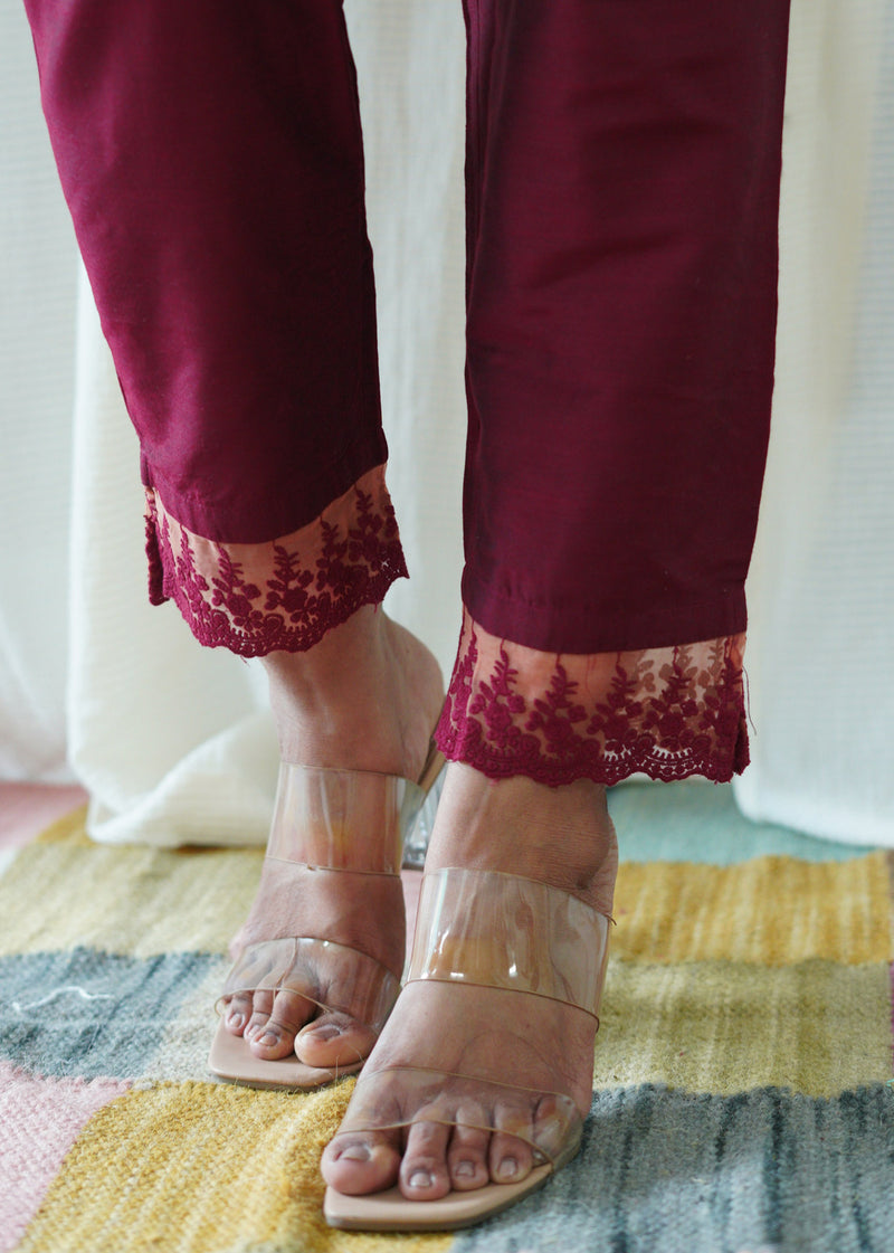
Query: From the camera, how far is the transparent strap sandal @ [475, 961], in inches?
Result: Roughly 34.6 inches.
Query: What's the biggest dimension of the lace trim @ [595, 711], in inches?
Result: Roughly 5.4 inches.
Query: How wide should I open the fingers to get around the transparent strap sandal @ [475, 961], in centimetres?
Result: Roughly 9.6 centimetres.
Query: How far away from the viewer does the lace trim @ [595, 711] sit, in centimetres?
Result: Roughly 85.5 centimetres.
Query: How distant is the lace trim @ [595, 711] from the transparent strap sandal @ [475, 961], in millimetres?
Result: Roughly 132 millimetres.
